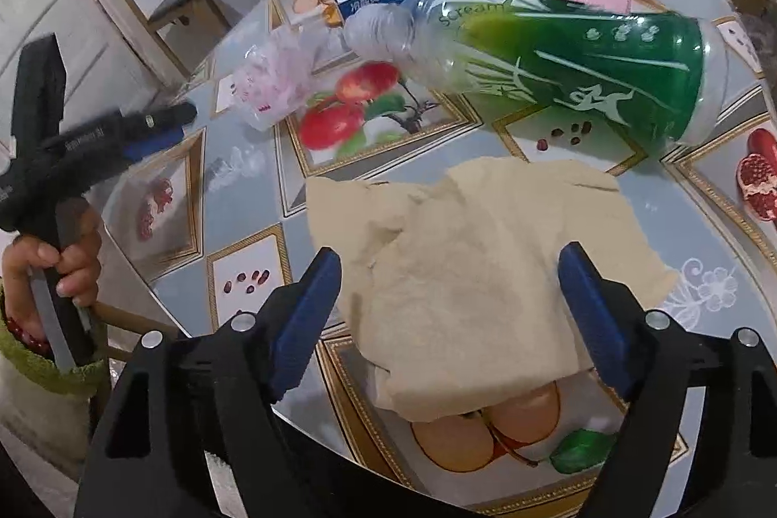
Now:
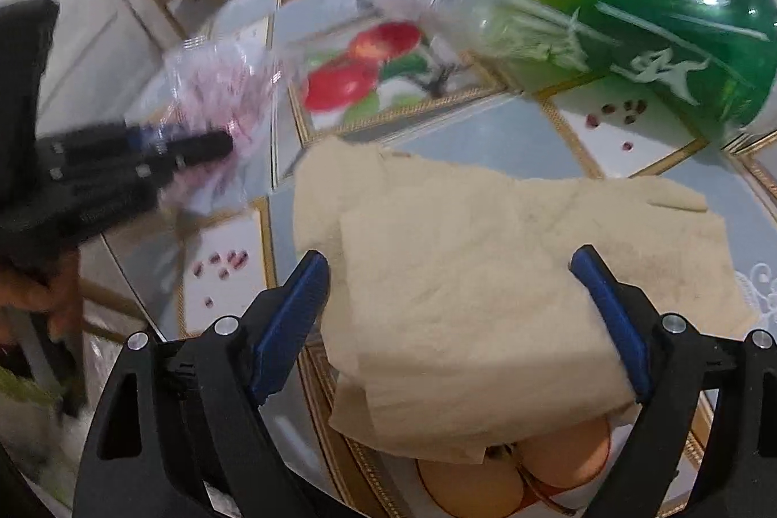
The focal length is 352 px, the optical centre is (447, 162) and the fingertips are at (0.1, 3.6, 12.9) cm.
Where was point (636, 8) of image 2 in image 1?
[569, 53]
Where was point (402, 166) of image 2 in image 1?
[386, 194]
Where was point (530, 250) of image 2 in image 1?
[498, 254]
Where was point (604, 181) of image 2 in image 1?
[552, 195]
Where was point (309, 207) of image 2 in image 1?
[317, 228]
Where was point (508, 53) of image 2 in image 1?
[470, 91]
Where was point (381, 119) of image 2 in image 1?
[368, 154]
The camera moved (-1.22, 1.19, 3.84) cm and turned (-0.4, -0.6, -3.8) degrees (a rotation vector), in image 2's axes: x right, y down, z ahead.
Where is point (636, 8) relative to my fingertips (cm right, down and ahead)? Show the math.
In image 1: (569, 53)
Lens distortion: too large to triangulate
Depth ≈ 11.6 cm
Right of the camera ≈ 7.6 cm
Down from the camera ≈ -6.1 cm
From the fingertips = (right, down, depth) − fingertips = (7.6, -6.1, 11.6) − (0.1, 3.6, 12.9) = (7.5, -9.7, -1.3) cm
Is that point where the fingertips would close? no
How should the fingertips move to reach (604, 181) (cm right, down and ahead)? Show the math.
In image 1: (552, 195)
Lens distortion: too large to triangulate
Depth ≈ 13.2 cm
Right of the camera ≈ 6.4 cm
Down from the camera ≈ 0.8 cm
From the fingertips = (right, down, depth) − fingertips = (6.4, 0.8, 13.2) − (0.1, 3.6, 12.9) = (6.3, -2.8, 0.3) cm
Is that point where the fingertips would close? no
